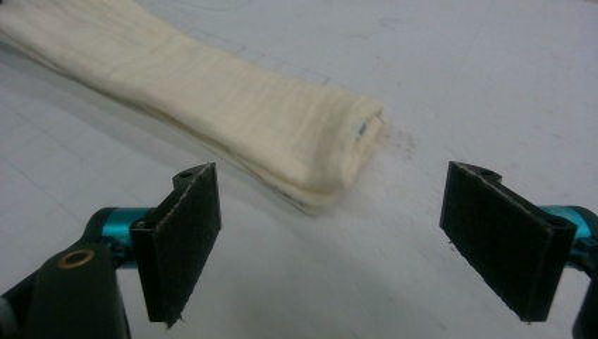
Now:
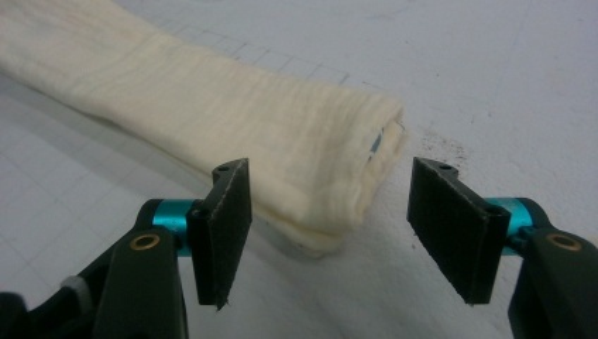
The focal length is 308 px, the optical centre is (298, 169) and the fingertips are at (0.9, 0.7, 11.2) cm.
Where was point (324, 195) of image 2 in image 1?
[322, 164]
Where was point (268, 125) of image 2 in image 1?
[277, 114]
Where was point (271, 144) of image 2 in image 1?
[279, 128]
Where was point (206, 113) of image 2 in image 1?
[226, 101]
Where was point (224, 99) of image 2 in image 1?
[240, 92]
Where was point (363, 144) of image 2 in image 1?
[352, 129]
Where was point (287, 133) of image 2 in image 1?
[291, 121]
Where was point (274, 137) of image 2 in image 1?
[281, 123]
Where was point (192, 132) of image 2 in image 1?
[216, 114]
